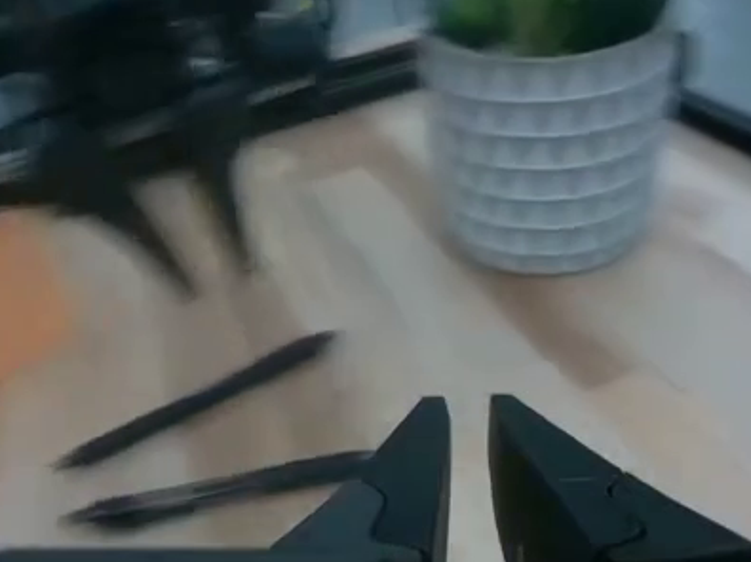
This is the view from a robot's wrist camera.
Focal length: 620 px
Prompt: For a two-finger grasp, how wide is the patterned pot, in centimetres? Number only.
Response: 12.0

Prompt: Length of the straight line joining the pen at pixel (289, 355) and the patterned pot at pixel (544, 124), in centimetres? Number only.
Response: 17.2

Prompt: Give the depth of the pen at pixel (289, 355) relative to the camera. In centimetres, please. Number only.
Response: 32.3

